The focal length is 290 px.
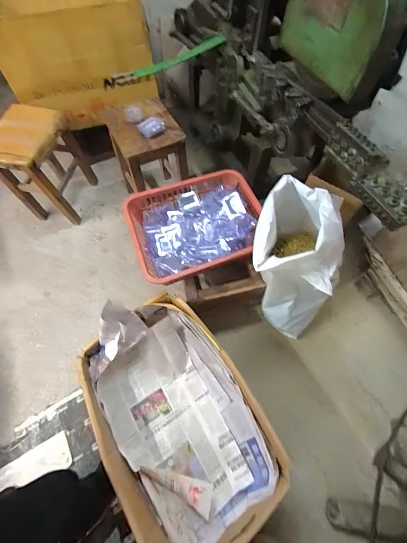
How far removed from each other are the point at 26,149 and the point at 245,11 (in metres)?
0.92

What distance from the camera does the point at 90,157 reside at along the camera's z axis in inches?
59.82

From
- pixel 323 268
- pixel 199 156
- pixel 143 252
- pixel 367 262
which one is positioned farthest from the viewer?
pixel 199 156

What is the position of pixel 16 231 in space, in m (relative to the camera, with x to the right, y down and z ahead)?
(-0.899, -0.208, 1.423)

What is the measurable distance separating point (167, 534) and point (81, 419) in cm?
49.3

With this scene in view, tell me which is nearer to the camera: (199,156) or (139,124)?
(139,124)

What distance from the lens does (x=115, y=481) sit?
2.614ft

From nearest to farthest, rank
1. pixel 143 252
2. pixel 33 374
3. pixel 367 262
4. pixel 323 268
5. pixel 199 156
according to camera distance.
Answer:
pixel 323 268 < pixel 143 252 < pixel 33 374 < pixel 367 262 < pixel 199 156

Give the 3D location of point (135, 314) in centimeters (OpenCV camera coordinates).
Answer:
(-20.8, 12.5, 92.3)

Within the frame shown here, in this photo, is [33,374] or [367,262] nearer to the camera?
[33,374]

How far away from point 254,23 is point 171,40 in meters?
0.87

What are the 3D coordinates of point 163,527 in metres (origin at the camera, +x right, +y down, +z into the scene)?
(-0.098, 0.652, 0.810)

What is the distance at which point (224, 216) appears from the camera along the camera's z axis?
1.09m

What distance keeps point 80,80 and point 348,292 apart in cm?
151.8

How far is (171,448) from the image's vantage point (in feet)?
3.00

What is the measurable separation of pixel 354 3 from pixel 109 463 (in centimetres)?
126.6

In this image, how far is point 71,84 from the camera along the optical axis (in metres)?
1.17

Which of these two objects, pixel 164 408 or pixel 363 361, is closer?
pixel 164 408

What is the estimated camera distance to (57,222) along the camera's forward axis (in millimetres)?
1457

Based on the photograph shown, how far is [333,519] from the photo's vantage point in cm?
96.5

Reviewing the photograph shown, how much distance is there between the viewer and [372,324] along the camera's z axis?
126.7 cm

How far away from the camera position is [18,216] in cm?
143.6

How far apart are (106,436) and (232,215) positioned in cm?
80.1
